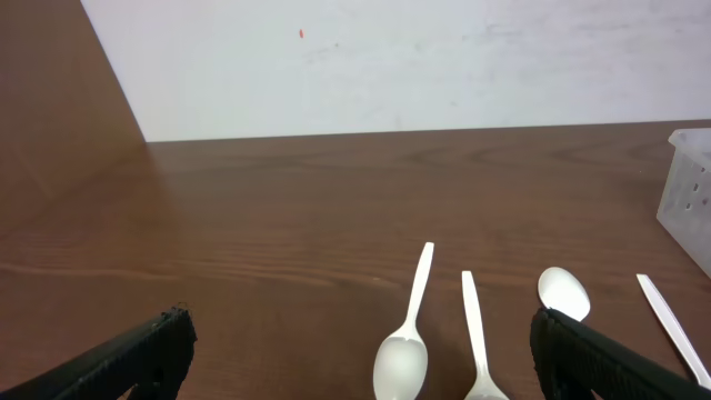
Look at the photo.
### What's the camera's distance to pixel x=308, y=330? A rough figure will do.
30 cm

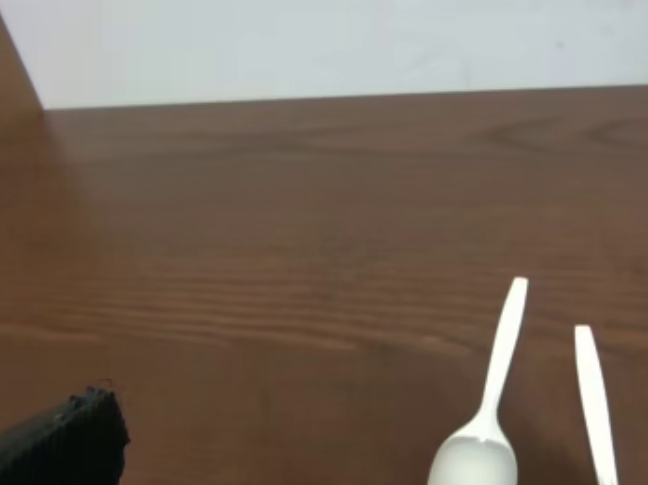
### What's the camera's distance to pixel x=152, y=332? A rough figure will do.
39 cm

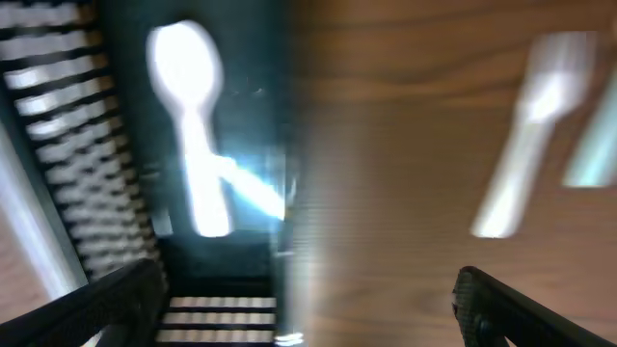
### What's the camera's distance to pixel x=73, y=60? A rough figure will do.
17 cm

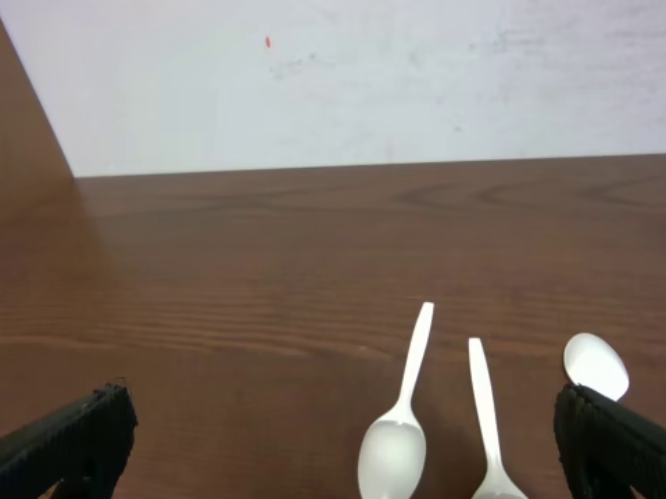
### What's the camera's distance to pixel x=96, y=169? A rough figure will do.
71 cm

